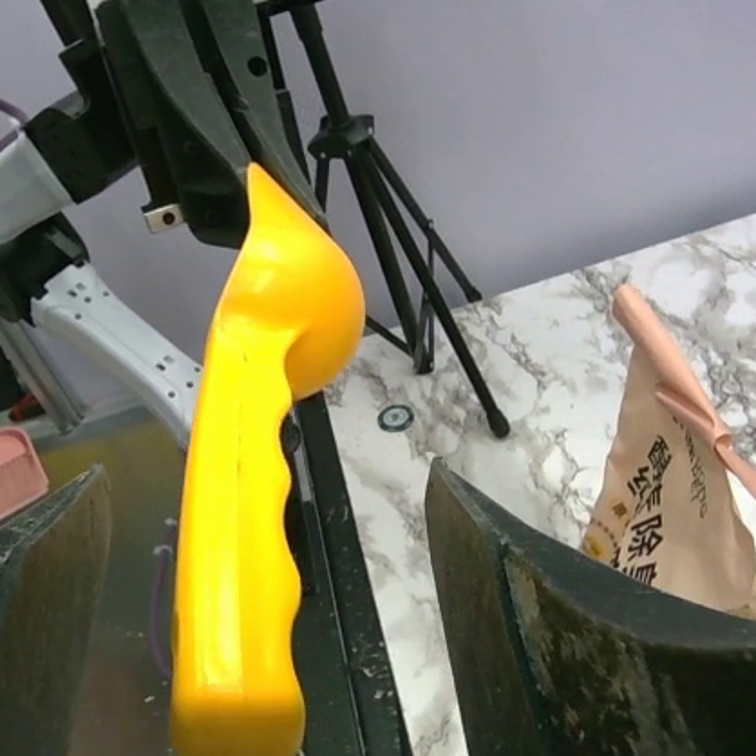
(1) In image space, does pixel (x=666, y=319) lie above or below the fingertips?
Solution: In the picture, pixel (x=666, y=319) is above the fingertips.
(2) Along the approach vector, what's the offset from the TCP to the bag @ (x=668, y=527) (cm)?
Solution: Looks like 9.0 cm.
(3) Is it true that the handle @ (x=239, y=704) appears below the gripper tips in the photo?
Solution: Yes.
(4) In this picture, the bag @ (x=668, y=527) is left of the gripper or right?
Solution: right
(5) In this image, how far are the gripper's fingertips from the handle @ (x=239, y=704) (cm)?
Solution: The gap is 4.8 cm.
